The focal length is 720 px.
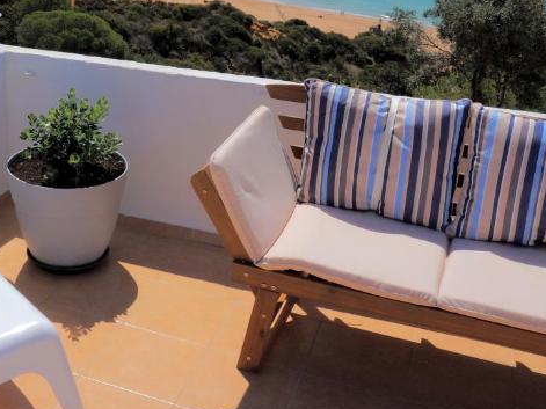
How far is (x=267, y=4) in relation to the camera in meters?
25.9

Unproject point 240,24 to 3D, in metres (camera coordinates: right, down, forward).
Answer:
(-0.87, -4.86, 19.12)

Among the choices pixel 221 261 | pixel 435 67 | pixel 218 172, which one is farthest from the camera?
pixel 435 67

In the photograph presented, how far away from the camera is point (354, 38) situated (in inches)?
774

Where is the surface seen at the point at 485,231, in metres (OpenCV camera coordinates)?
(0.72, 0.09, 2.62)

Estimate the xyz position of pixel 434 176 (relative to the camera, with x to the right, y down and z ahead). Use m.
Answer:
(0.57, -0.10, 2.67)

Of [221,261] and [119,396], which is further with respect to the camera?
[221,261]

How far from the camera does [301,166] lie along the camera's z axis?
285cm

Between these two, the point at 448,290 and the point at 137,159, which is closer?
the point at 448,290

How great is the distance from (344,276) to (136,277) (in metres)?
1.14

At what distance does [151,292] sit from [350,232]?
927mm

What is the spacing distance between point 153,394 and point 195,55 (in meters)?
15.0

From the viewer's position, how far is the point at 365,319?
3014mm

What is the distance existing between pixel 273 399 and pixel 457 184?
1040mm

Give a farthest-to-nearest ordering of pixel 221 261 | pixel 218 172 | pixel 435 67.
pixel 435 67
pixel 221 261
pixel 218 172

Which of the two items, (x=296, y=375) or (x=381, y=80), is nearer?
(x=296, y=375)

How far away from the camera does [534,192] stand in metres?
2.57

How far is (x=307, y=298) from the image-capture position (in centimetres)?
235

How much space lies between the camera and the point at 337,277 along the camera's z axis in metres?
2.32

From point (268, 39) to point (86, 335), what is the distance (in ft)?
55.8

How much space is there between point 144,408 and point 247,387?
369mm

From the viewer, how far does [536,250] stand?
8.47 ft

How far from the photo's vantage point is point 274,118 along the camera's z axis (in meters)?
2.83
